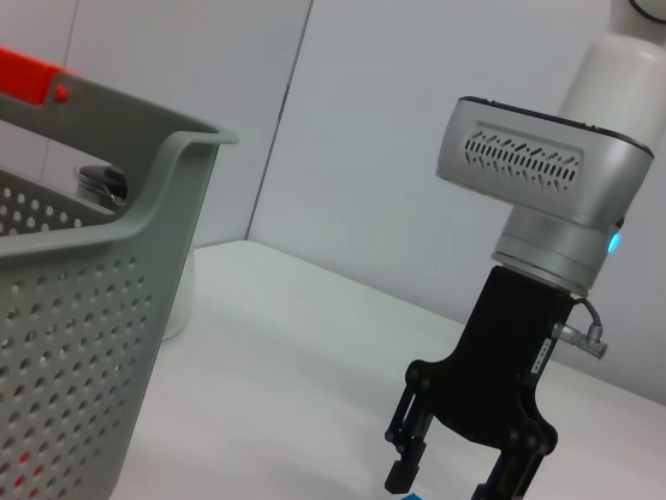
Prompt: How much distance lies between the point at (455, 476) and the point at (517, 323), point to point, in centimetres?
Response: 18

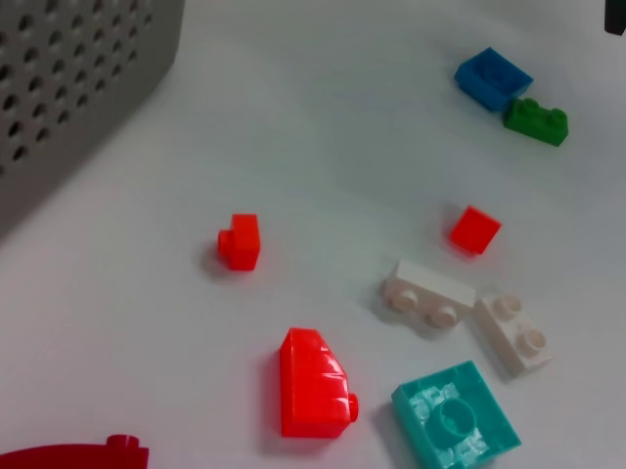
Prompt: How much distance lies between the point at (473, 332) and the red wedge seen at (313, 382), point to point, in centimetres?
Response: 8

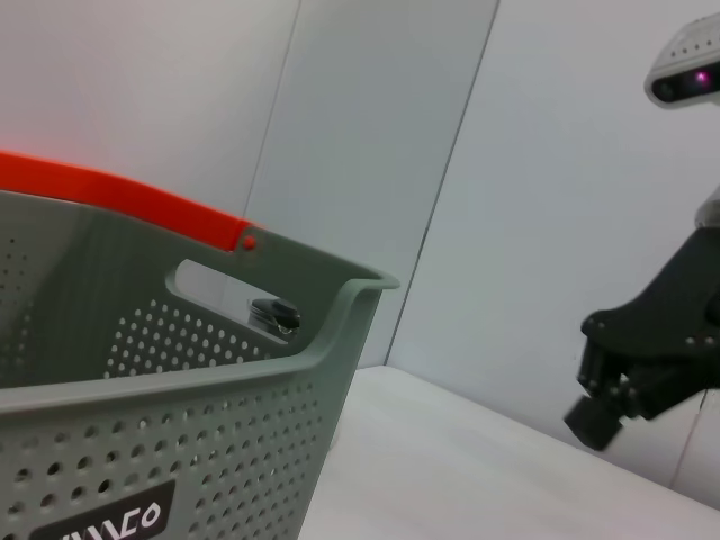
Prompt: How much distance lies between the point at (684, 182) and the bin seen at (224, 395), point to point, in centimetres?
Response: 72

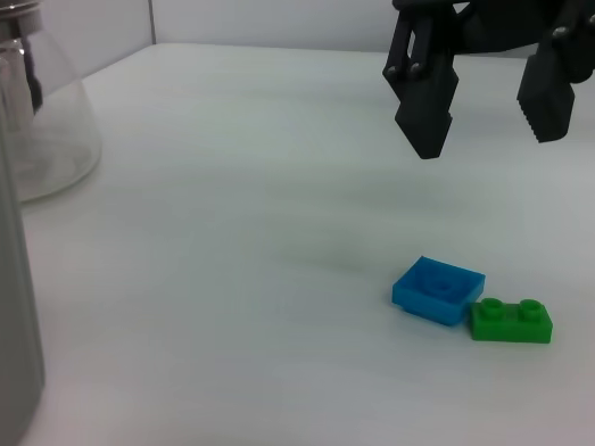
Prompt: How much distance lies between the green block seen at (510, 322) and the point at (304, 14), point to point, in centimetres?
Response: 54

